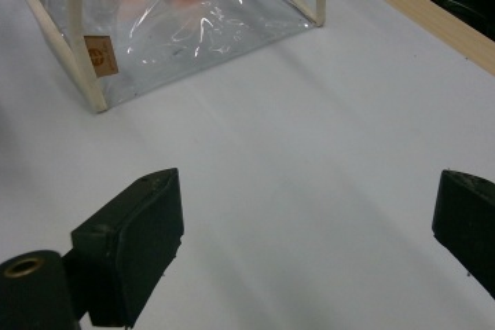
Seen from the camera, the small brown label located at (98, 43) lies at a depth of 22.3 centimetres.
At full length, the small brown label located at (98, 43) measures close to 2.9 centimetres.
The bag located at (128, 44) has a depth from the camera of 29.2 centimetres.
